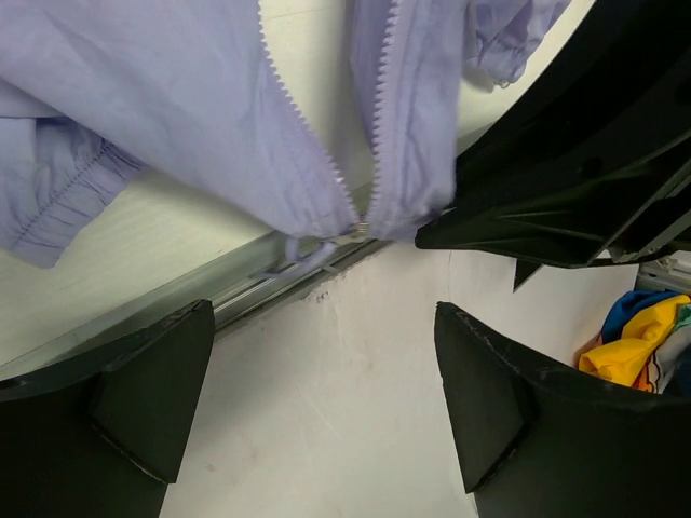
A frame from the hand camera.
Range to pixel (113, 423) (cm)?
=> 8.4
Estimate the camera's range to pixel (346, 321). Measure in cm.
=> 26.9
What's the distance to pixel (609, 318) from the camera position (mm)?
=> 633
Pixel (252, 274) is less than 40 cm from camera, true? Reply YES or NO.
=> YES
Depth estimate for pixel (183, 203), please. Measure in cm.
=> 18.4
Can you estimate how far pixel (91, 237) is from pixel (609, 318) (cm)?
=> 69.6
